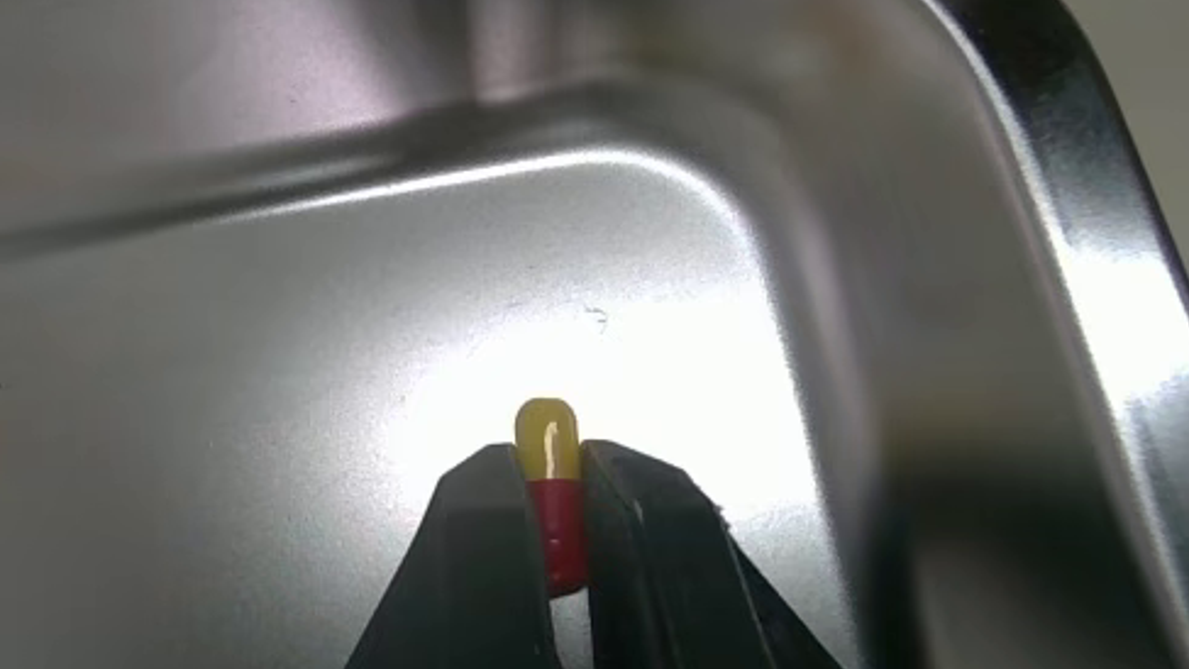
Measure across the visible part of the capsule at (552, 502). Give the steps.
Actual span: about 2.2 cm
Opposite edges: (542, 398), (562, 595)
Span in the image = sqrt((562 - 542)^2 + (595 - 398)^2) = 198 px
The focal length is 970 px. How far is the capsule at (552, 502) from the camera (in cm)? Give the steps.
Depth = focal length * actual span / span in the image = 970 * 2.2 / 198 = 10.8 cm
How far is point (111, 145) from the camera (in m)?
0.114
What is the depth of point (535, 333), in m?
0.113
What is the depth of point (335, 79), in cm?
11.1
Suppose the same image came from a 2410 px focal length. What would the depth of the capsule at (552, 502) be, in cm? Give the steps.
Depth = focal length * actual span / span in the image = 2410 * 2.2 / 198 = 26.8 cm
